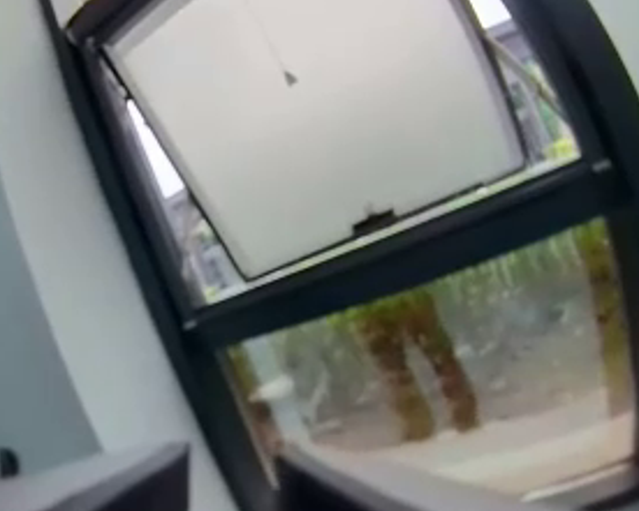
Could you figure out which of the spot at (255, 193) and the spot at (288, 52) is farther away?
the spot at (255, 193)
Estimate depth: the spot at (360, 491).
7.3cm
Which has more distance from the camera: the spot at (184, 15) or the spot at (369, 280)?
the spot at (184, 15)
What's the z-distance of the spot at (445, 98) from the camera?
80.4cm
From this vantage point, how far off is the spot at (225, 21)?
74.5cm
Distance between the spot at (360, 491) and the spot at (255, 193) please
90.3cm
